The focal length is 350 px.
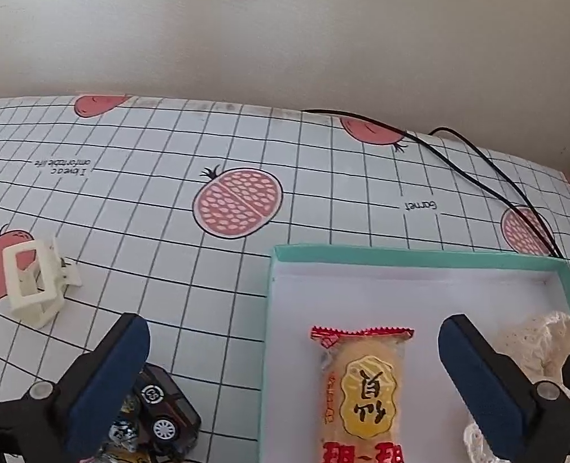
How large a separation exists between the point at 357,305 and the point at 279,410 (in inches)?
3.14

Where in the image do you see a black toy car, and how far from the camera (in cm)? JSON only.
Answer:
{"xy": [167, 412], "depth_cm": 13.9}

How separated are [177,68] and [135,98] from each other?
0.078 metres

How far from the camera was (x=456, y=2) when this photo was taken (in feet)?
0.870

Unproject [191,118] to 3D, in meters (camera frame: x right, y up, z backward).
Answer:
(-0.090, 0.107, -0.309)

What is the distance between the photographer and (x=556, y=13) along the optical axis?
234mm

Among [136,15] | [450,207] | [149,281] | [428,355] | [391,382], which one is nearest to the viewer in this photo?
[391,382]

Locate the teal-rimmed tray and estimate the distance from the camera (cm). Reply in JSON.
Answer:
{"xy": [418, 255], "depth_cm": 20.7}

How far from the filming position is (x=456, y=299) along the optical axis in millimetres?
214

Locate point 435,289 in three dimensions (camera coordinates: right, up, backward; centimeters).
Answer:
(10.2, -4.0, -21.7)

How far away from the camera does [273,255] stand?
7.56 inches

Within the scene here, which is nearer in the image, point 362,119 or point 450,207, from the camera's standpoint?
point 450,207

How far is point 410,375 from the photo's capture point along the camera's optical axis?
0.183 meters

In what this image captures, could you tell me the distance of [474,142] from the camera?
1.284 ft

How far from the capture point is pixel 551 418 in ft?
0.167

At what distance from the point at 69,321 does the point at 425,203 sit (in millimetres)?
280

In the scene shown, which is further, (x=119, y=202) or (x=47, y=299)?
(x=119, y=202)

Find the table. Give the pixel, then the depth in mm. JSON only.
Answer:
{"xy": [158, 170], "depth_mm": 269}

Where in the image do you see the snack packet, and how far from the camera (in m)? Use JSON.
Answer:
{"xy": [359, 415], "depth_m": 0.145}

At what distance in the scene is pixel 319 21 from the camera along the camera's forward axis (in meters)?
0.313

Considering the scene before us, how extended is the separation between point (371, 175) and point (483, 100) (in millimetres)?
210

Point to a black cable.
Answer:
(502, 175)
